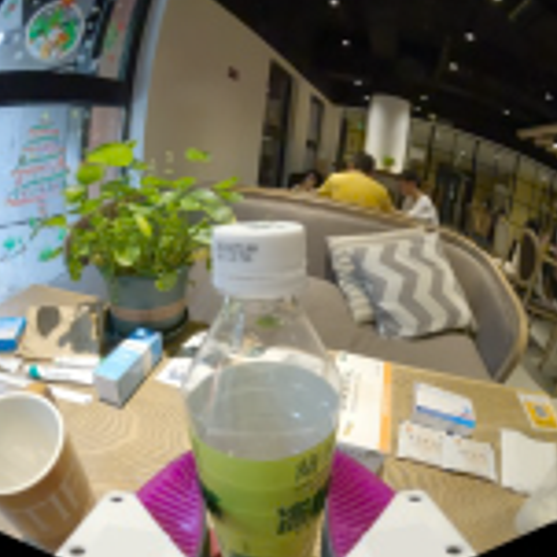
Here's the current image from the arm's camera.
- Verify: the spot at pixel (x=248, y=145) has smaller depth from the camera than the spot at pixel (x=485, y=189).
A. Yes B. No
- A
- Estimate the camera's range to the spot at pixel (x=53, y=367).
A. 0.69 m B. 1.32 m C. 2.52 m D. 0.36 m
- D
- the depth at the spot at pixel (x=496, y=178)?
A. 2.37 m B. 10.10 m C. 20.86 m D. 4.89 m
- D
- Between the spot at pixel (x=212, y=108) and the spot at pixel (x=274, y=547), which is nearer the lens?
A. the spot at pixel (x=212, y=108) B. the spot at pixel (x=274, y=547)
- B
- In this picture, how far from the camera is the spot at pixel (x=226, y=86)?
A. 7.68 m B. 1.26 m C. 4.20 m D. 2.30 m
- D
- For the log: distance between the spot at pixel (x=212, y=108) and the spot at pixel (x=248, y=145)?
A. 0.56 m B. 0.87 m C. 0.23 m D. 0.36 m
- B
